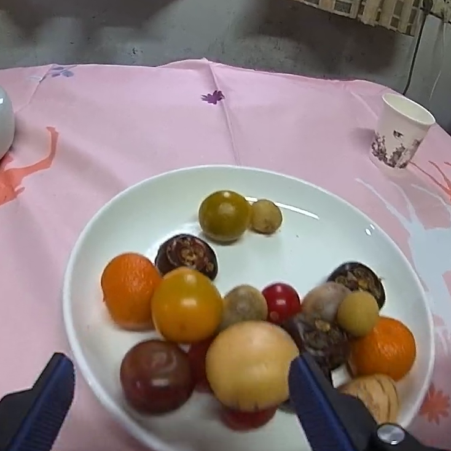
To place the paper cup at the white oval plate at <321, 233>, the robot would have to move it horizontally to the left in the image.
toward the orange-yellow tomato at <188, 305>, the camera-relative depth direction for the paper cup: closer
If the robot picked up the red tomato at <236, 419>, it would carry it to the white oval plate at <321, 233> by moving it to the right in the frame.
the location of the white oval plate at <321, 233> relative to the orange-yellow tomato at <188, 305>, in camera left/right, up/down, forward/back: 11.7 centimeters to the right, 4.5 centimeters up and 11.9 centimeters forward
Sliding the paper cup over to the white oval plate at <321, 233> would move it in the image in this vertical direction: down.
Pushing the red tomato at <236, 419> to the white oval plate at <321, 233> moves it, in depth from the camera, farther
